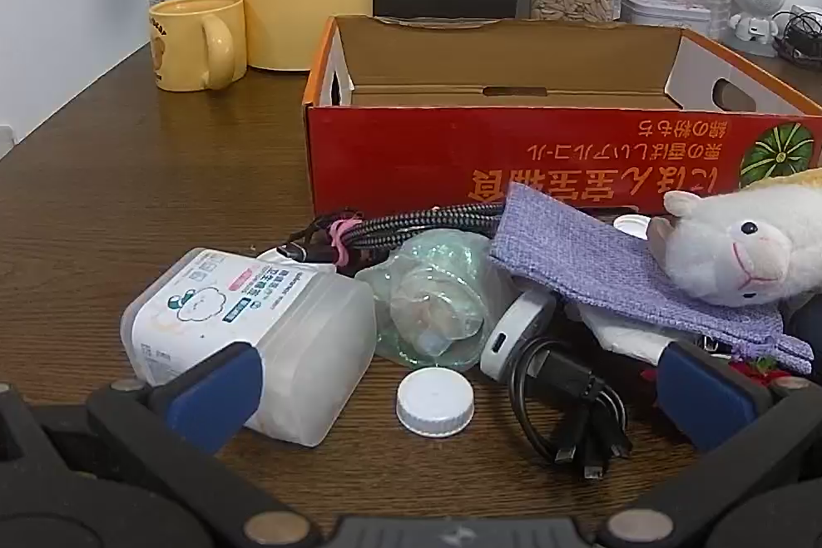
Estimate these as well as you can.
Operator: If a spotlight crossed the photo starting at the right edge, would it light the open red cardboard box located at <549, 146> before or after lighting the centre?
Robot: before
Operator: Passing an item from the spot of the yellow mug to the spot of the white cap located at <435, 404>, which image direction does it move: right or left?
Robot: right
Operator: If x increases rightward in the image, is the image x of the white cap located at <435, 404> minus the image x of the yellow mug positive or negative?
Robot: positive
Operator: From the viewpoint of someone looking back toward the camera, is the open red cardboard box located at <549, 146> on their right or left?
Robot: left
